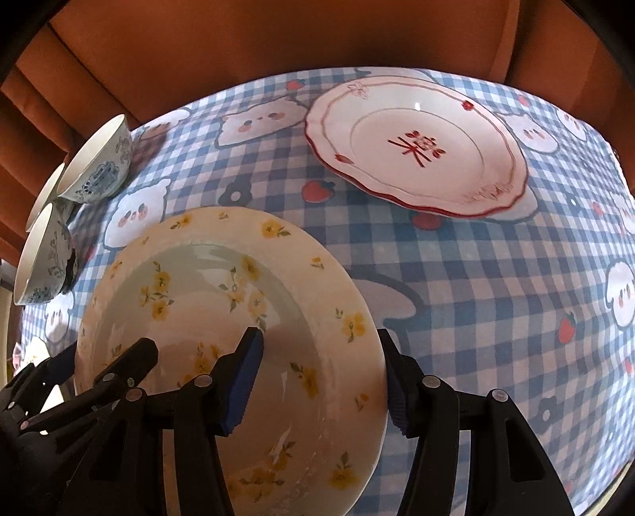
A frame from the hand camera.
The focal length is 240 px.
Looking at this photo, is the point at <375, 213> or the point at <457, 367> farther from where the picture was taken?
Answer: point at <375, 213>
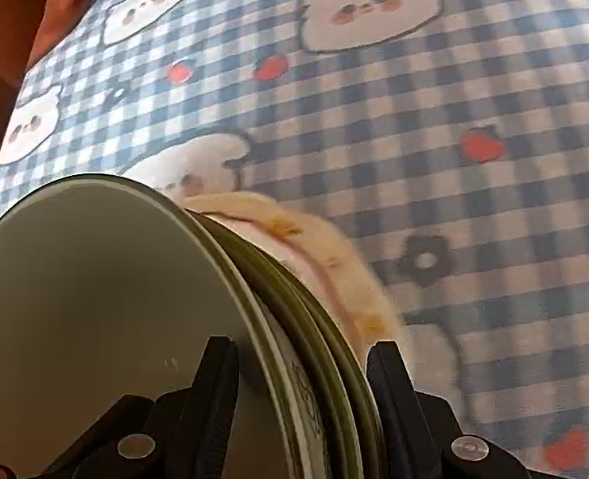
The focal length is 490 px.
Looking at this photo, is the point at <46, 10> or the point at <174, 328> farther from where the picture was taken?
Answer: point at <46, 10>
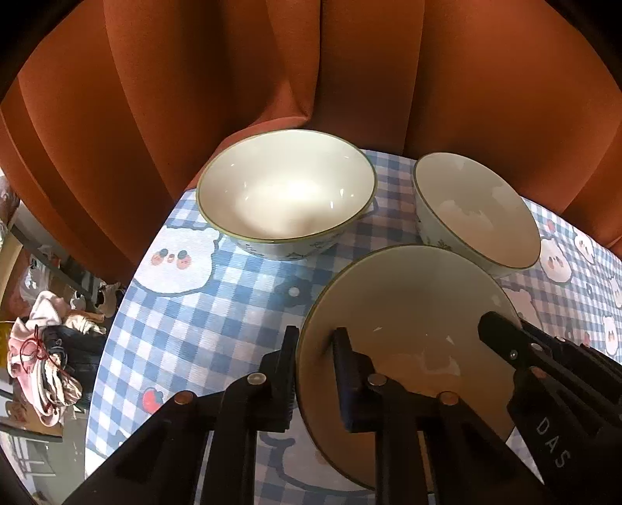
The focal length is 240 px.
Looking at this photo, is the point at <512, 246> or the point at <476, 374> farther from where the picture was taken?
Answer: point at <512, 246>
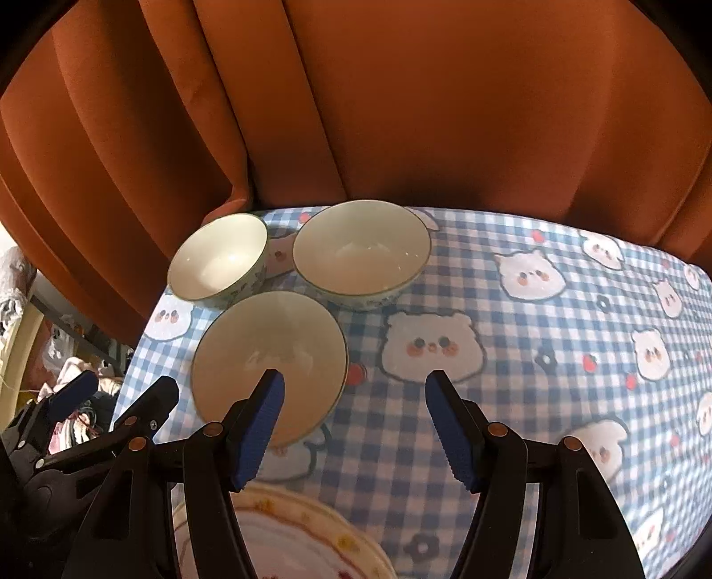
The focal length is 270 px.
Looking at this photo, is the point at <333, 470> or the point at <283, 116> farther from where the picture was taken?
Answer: point at <283, 116>
